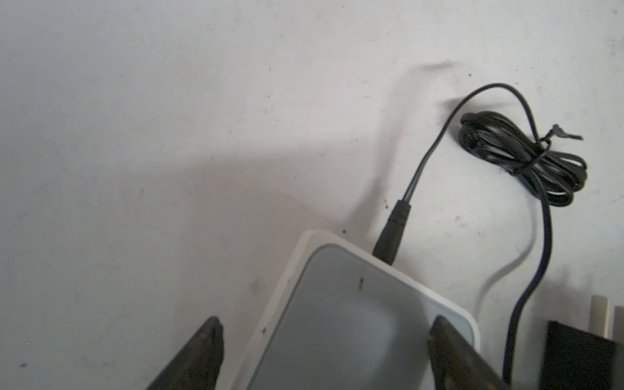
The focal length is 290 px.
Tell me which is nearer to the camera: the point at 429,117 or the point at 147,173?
the point at 147,173

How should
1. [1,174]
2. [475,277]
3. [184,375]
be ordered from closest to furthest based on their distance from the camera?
[184,375] < [1,174] < [475,277]

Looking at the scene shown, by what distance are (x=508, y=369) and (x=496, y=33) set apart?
14.6 centimetres

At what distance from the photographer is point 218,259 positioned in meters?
0.11

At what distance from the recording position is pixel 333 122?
0.395ft

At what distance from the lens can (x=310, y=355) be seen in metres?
0.09

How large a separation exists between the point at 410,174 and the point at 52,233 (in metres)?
0.13

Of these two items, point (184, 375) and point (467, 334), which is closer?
point (184, 375)

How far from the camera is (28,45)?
4.09 inches

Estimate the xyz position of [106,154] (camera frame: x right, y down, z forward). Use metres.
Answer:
(-0.072, -0.014, 0.106)

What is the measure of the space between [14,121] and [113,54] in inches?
1.49

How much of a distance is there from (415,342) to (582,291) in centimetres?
9.9

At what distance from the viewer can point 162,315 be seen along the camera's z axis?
0.11 m

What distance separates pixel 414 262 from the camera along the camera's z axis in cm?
12.2

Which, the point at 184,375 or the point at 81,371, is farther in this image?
the point at 81,371

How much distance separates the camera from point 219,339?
98 millimetres

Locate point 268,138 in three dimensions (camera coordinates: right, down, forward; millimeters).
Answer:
(-17, -21, 115)

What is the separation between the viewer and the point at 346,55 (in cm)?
12.4

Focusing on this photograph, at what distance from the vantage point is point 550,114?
14.1 centimetres

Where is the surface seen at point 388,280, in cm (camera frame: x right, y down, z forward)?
(2.5, 2.6, 9.8)

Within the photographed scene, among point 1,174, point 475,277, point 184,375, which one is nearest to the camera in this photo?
point 184,375

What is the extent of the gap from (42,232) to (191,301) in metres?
0.05

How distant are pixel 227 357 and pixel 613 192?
0.20m
